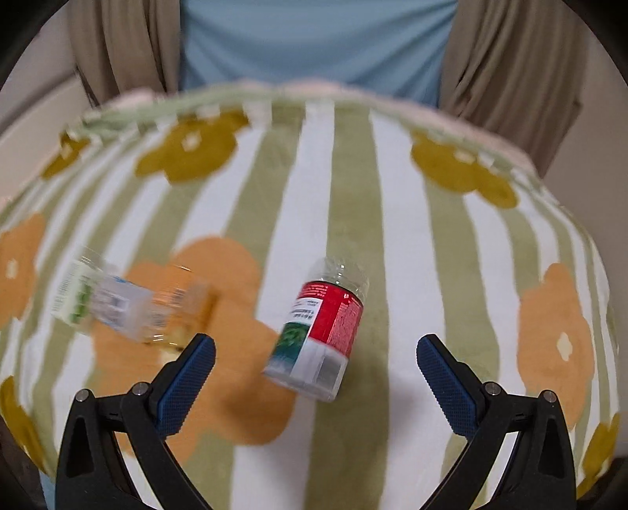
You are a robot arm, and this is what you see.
distance from camera to the point at [405, 337]? Reply in plain English.
By my estimate, the point at [405, 337] is 0.215 m from the camera.
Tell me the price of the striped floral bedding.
can't tell from the photo
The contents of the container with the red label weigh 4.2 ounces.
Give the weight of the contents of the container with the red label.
The contents weigh 4.2 ounces.
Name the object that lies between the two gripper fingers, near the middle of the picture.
a small container with a red and white label
Can you estimate how far the point at [405, 337] is from the red-labelled cup located at [320, 329]? Reply in plain English.
The distance separating the red-labelled cup located at [320, 329] and the point at [405, 337] is roughly 0.103 m.
Estimate the true distance between the point at [398, 185] and the point at [320, 93]. Reply in plain English.
The distance separating the point at [398, 185] and the point at [320, 93] is roughly 0.319 m.
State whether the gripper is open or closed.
The gripper is open.
